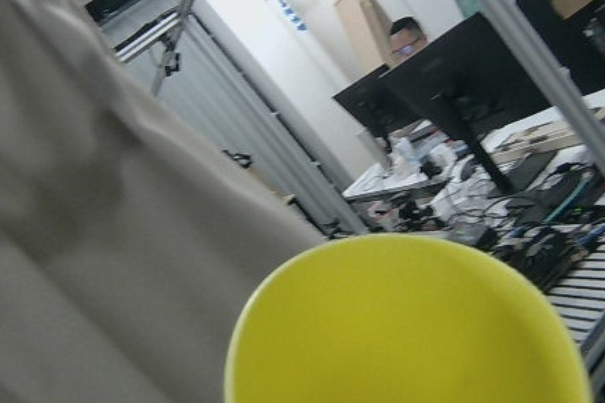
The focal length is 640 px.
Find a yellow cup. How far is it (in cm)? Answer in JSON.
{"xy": [392, 348], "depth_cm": 17.3}
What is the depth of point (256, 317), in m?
0.155
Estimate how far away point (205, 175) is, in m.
0.735
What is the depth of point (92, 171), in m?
0.713
